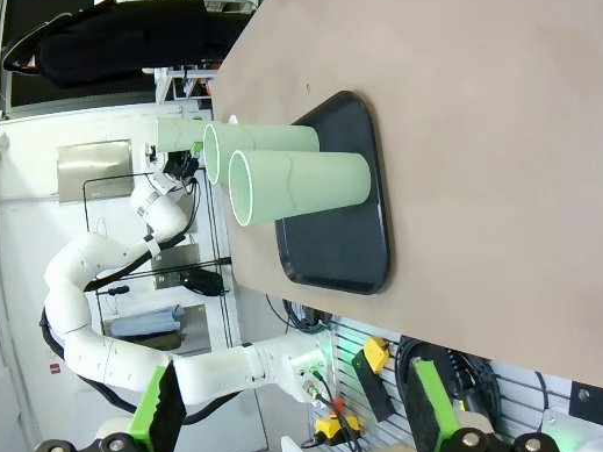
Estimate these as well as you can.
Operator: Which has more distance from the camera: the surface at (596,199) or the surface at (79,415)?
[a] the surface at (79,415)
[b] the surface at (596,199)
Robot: a
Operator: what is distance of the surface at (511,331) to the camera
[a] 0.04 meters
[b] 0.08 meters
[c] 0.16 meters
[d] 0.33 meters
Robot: d
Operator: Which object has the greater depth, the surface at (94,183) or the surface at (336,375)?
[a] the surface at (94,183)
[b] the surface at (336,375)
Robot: a
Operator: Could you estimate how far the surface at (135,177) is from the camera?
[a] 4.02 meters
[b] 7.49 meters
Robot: a
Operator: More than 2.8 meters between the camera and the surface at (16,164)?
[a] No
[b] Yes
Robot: b
